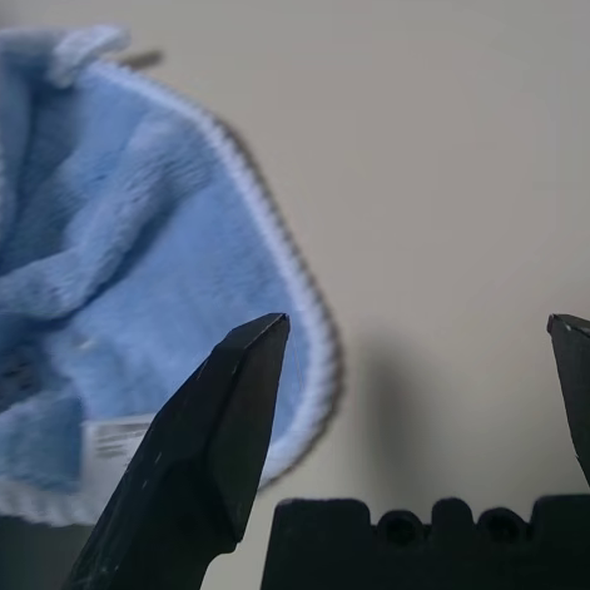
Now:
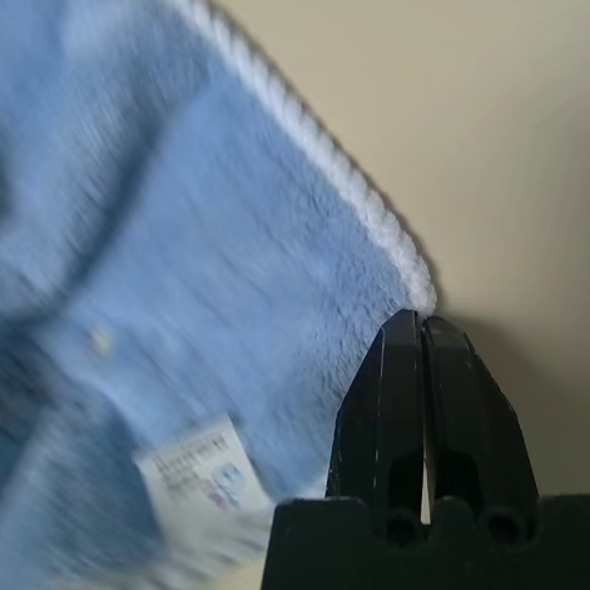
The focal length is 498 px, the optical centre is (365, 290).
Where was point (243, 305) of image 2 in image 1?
[203, 334]
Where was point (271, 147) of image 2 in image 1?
[245, 228]
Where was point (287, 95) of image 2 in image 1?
[263, 197]
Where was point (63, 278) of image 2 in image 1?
[80, 298]
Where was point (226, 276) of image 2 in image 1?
[195, 312]
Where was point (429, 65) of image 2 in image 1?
[360, 186]
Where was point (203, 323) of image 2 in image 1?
[172, 345]
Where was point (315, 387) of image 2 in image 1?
hidden
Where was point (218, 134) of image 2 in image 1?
[212, 217]
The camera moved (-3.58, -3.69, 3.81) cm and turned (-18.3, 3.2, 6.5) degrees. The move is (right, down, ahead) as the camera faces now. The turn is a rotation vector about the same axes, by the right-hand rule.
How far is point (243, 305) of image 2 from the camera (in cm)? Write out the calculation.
Same point in image 1: (203, 334)
Lens distortion: small
With the camera's turn undone = (203, 334) rotated by (18.3, -3.2, -6.5) degrees = (165, 193)
Shift in y = 193 - 305 = -112 px
Pixels from centre = 193 - 290 = -97 px
Depth = (focal length * move down - pixels from centre * move ahead) / shift = (498 * (-3.69) - (-97) * 3.81) / (-112) = (-1837.62 - (-369.57)) / (-112) = -1468.05 / (-112) = 13.1 cm
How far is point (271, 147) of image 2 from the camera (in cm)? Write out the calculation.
Same point in image 1: (245, 228)
Lens distortion: small
With the camera's turn undone = (245, 228) rotated by (18.3, -3.2, -6.5) degrees = (185, 69)
Shift in x = 185 - 271 = -86 px
Pixels from centre = 185 - 365 = -180 px
Depth = (focal length * move right - pixels from centre * move ahead) / shift = (498 * (-3.58) - (-180) * 3.81) / (-86) = (-1782.84 - (-685.8)) / (-86) = -1097.04 / (-86) = 12.8 cm
